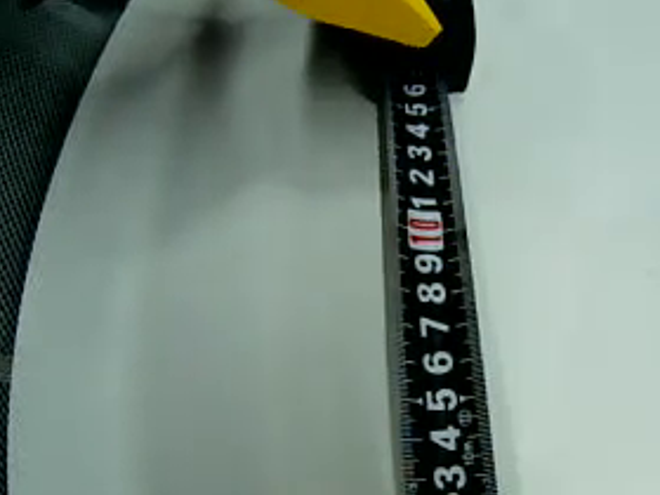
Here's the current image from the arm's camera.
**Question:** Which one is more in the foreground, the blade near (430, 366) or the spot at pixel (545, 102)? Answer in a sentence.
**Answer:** For the blade near (430, 366) versus the spot at pixel (545, 102), closer to the camera is the blade near (430, 366).

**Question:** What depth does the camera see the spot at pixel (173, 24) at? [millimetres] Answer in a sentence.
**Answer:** Measured from the camera, the spot at pixel (173, 24) is 262 millimetres away.

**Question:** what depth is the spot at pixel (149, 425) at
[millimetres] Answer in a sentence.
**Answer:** Looking through the camera, the spot at pixel (149, 425) is about 155 millimetres away.

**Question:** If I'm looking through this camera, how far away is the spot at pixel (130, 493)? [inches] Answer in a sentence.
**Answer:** The distance between the lens and the spot at pixel (130, 493) is 5.8 inches.

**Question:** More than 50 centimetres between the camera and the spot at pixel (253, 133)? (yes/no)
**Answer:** No.

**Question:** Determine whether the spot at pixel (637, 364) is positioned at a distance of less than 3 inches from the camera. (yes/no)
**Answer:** No.

